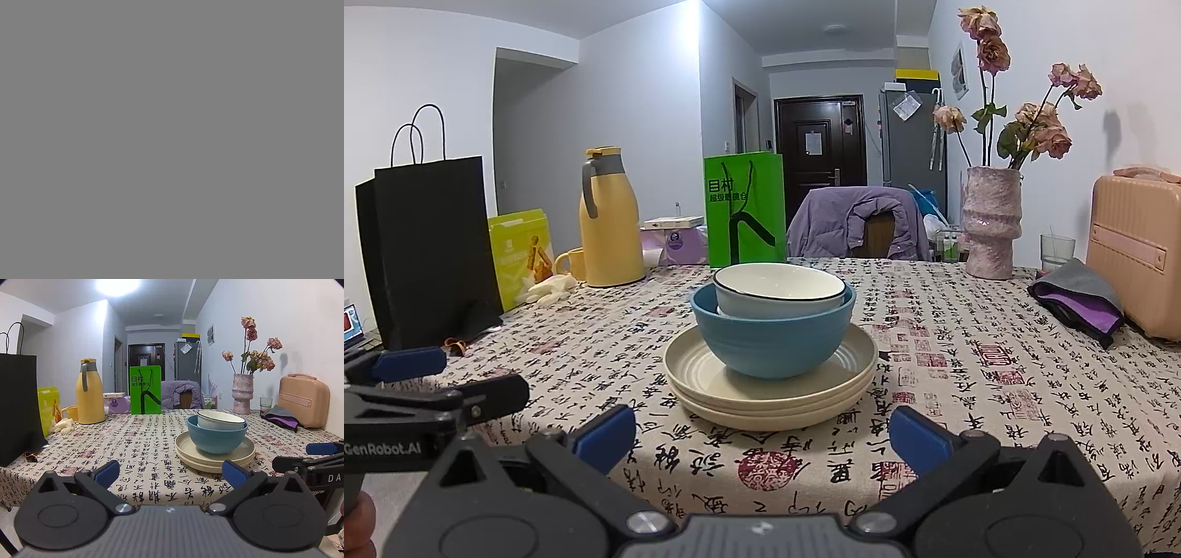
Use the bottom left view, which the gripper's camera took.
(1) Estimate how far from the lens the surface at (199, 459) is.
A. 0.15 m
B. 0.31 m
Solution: B
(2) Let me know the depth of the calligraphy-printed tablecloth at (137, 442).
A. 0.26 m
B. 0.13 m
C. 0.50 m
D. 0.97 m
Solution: C
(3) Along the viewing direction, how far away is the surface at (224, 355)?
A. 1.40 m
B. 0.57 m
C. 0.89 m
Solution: C
